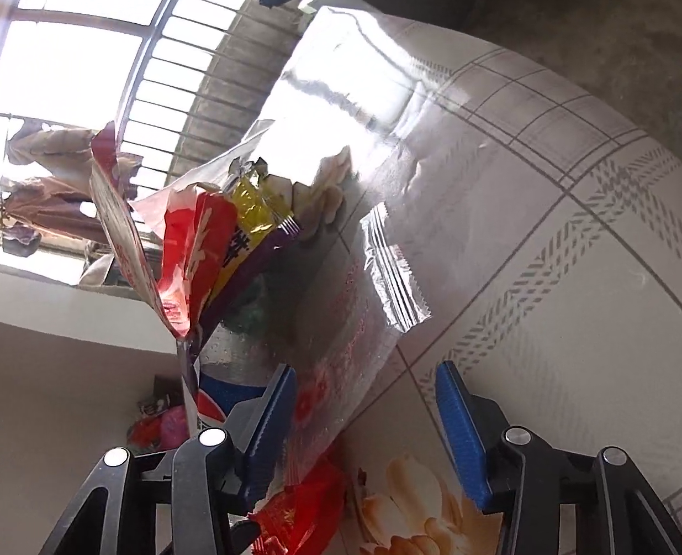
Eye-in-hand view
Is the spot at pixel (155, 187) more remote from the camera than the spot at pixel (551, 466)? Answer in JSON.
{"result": true}

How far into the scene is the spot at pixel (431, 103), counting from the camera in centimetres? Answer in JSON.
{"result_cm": 16.8}

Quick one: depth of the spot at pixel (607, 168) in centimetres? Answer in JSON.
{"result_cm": 8.6}

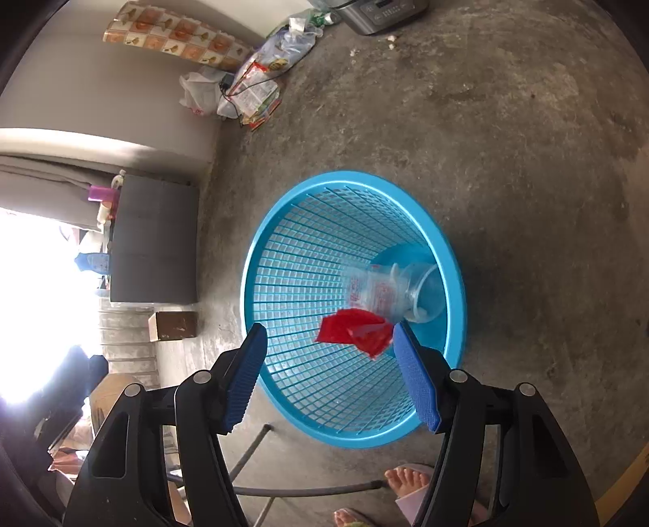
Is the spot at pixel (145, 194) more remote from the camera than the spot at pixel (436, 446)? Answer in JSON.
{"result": true}

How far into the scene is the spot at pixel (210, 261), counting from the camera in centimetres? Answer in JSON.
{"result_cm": 86.0}

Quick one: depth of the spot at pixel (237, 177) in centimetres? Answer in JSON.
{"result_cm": 77.8}

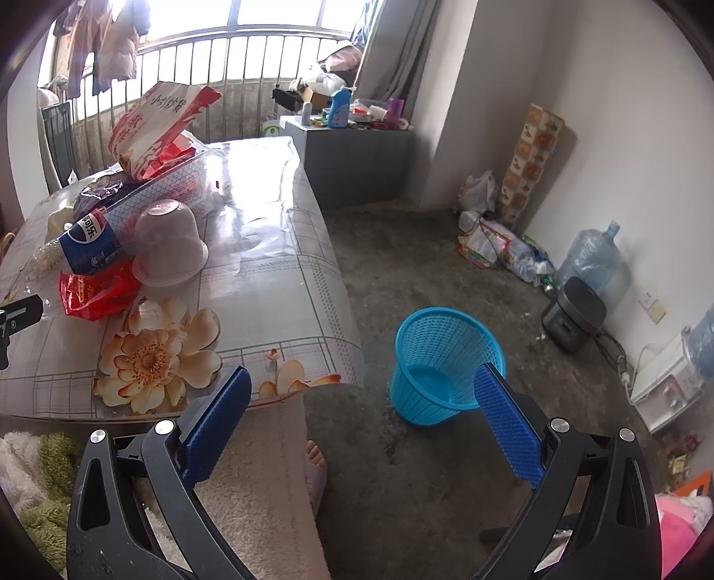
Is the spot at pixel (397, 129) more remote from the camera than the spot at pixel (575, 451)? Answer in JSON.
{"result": true}

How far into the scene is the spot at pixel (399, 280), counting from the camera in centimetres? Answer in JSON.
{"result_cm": 95.9}

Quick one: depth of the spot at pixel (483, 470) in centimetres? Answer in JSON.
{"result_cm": 53.4}

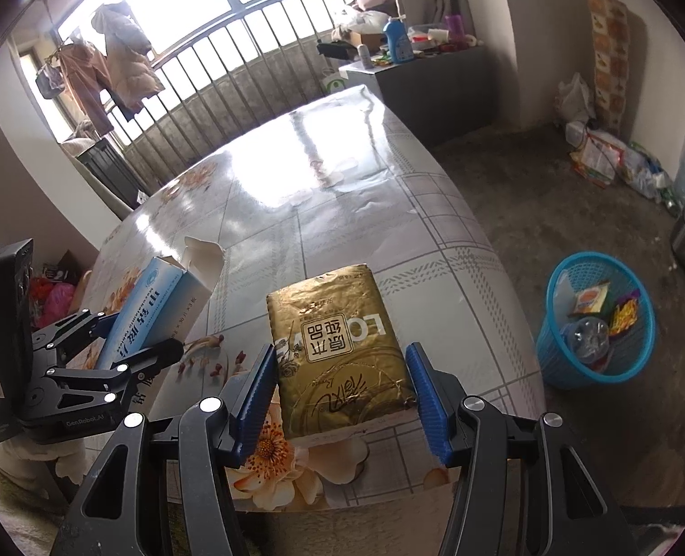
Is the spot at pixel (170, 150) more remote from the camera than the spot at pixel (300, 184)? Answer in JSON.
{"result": true}

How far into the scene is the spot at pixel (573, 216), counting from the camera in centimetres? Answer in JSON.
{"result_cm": 62.5}

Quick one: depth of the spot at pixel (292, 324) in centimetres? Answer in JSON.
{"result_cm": 11.3}

